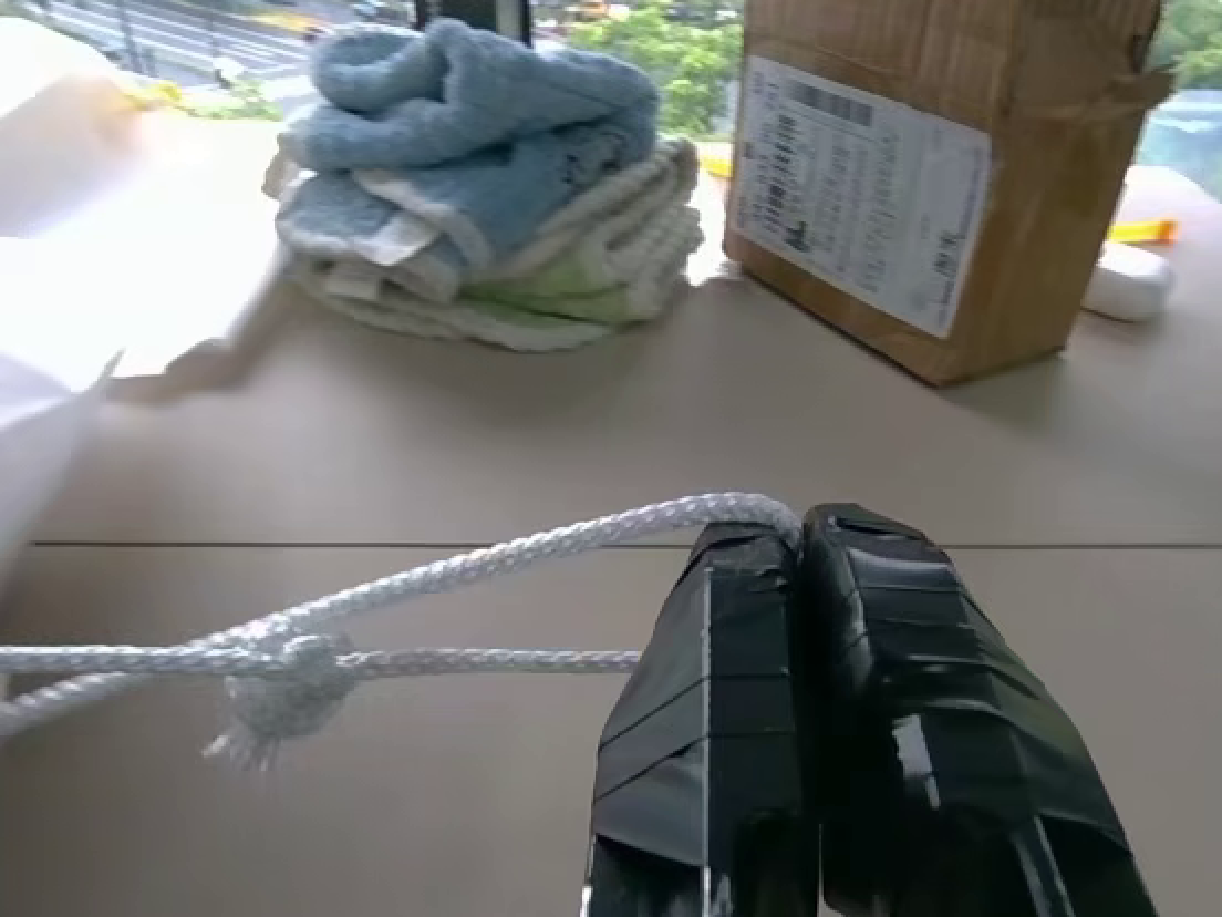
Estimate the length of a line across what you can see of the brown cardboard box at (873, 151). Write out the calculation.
True span ≈ 14.4 cm
Edges: (739, 136), (1121, 181)
Span in the image = √((1121 − 739)² + (181 − 136)²) = 385 px
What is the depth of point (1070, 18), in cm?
27.0
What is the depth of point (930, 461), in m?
0.275
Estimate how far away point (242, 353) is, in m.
0.297
